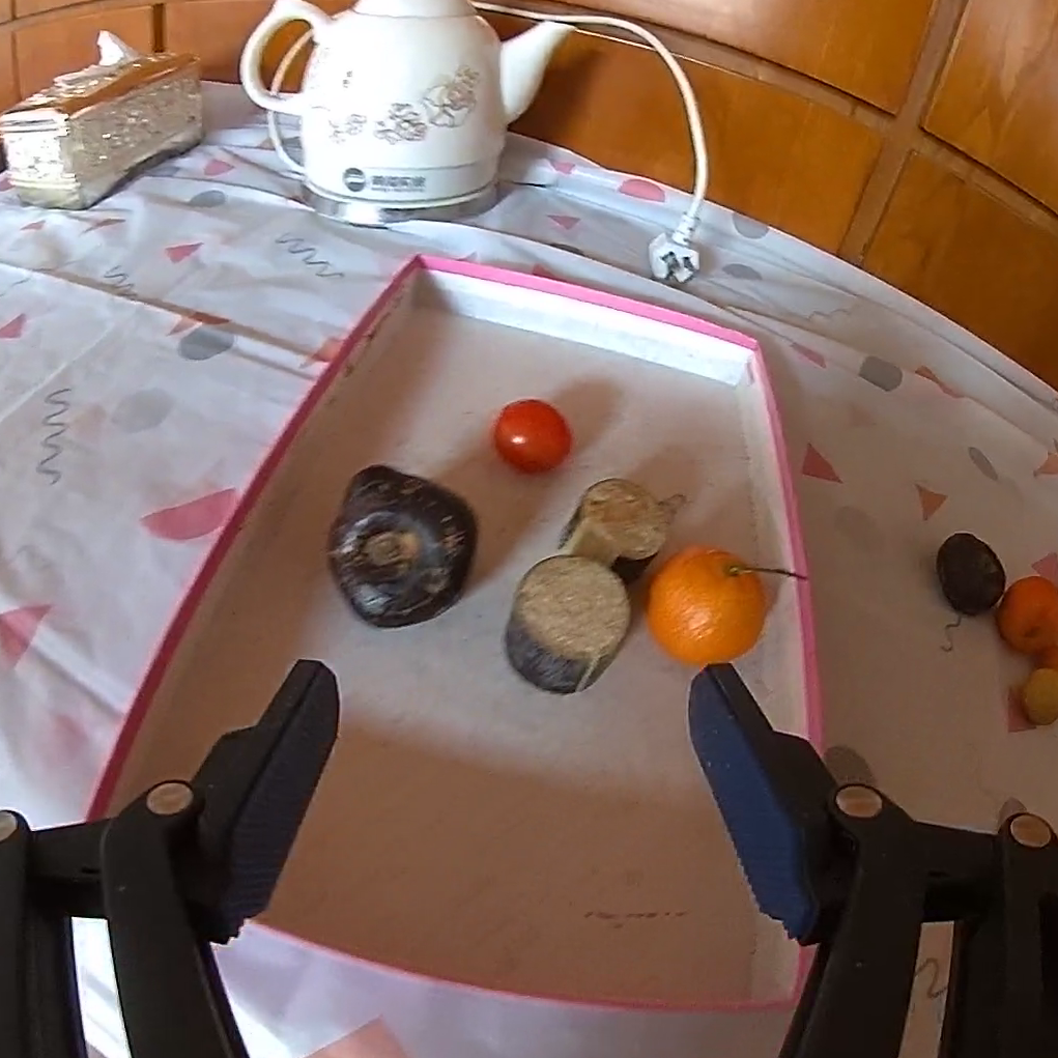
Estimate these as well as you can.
Toward the orange at (704, 610): must the tissue box at (99, 123) shift left or right in the frame?
a: left
b: right
-> b
Moving the tissue box at (99, 123) toward the red tomato at (531, 432): is that a move to the left or to the right in this view?
a: right
b: left
-> a
In relation to the tissue box at (99, 123), is the white kettle right or left in the image?
a: left
b: right
-> b
Choose up or down. In the frame, which way is the white kettle from the red tomato at (531, 432)?
a: down
b: up
-> b
Is the red tomato at (531, 432) under 2 cm wide?
a: Yes
b: No
-> b
Is the tissue box at (99, 123) located up or down from the orange at (704, 610), as seen in the picture?
a: down
b: up
-> b
Which is it for the tissue box at (99, 123) to reach the orange at (704, 610): farther from the camera, or closer to it?
a: closer
b: farther
-> a
From the camera's point of view, does the orange at (704, 610) need to move closer or farther to get to the white kettle?
a: closer
b: farther
-> b
